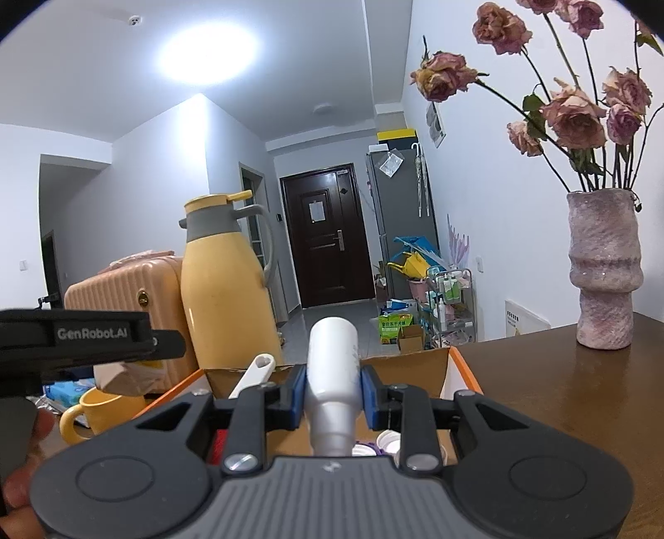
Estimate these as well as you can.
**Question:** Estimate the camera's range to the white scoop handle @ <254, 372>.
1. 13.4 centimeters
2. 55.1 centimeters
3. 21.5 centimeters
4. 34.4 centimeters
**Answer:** 4

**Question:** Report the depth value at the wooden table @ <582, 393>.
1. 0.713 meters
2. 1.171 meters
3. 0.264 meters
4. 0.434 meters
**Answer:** 3

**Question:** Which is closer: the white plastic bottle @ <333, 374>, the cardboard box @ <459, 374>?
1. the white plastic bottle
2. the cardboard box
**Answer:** 1

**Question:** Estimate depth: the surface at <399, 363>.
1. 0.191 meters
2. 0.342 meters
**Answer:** 2

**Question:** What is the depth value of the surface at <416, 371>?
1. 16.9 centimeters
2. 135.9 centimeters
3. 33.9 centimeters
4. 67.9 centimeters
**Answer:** 3

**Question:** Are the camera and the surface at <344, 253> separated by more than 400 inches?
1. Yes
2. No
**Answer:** 2

